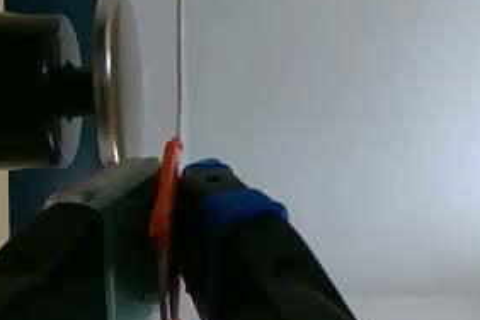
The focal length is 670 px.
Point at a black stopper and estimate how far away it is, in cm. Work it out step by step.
Location: (9, 82)
Opposite edges: (11, 14), (11, 167)
Span in pixels = 167 - 14 = 153 px
Physical span ≈ 3.4 cm
Depth = focal length * physical span / span in pixels = 670 * 3.4 / 153 = 14.9 cm
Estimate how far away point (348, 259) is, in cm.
230.3
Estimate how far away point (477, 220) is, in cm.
201.3
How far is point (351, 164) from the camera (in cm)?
173.9
